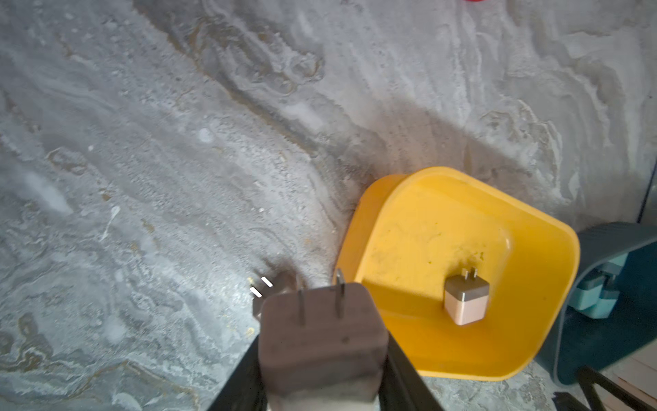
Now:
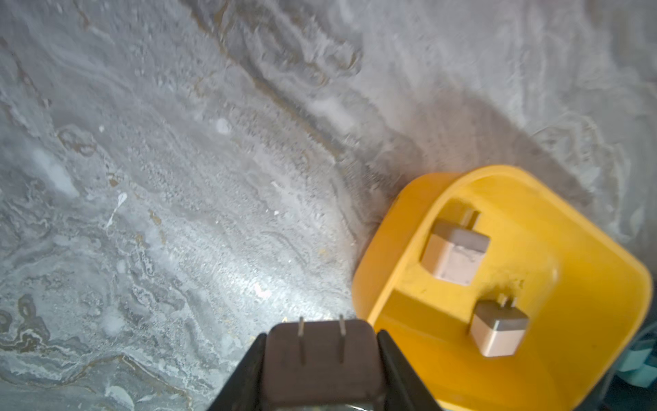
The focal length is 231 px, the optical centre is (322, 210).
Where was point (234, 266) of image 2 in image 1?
[227, 263]
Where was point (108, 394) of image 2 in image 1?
[115, 401]
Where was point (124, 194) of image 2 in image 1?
[117, 207]
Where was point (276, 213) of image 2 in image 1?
[261, 210]
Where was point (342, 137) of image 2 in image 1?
[314, 136]
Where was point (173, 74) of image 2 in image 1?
[155, 93]
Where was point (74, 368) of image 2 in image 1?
[79, 380]
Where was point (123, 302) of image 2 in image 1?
[123, 309]
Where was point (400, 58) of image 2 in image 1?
[357, 62]
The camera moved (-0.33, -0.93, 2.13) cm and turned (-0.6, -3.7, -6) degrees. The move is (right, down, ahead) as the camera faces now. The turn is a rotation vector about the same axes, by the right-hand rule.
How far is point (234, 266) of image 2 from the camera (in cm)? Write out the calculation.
In image 1: (227, 263)
Lens distortion: small
Corrected for the turn = (227, 263) rotated by (0.6, 3.7, 6) degrees = (239, 250)
Shift in y = 250 - 266 = -16 px
Pixels from centre = 250 - 210 = 40 px
Depth = (focal length * move down - pixels from centre * move ahead) / shift = (231 * (-0.93) - 40 * 2.13) / (-16) = (-214.83 - 85.2) / (-16) = -300.03 / (-16) = 18.8 cm
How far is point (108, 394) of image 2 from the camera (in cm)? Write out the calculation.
In image 1: (115, 401)
Lens distortion: small, but non-square pixels can throw off triangulation
Depth by eye ~ 19.7 cm
